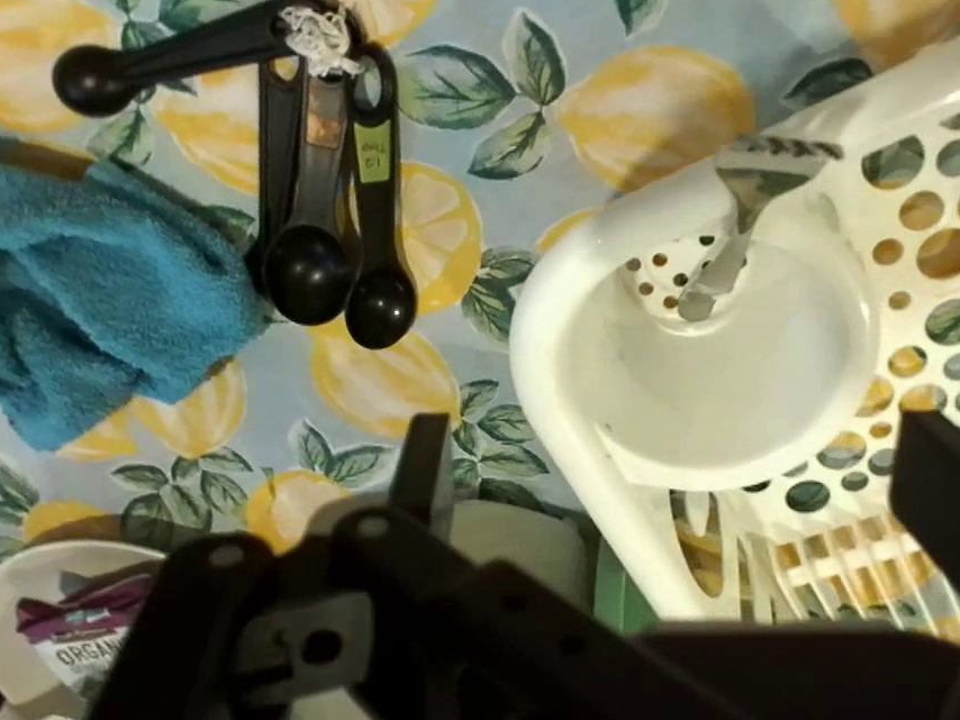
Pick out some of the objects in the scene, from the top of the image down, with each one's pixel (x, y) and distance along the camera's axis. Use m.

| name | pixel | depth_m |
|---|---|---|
| black measuring spoon | [281, 100] | 0.360 |
| metal fork | [758, 171] | 0.231 |
| black measuring spoon | [309, 273] | 0.381 |
| black measuring spoon | [380, 310] | 0.391 |
| purple food packet | [79, 637] | 0.476 |

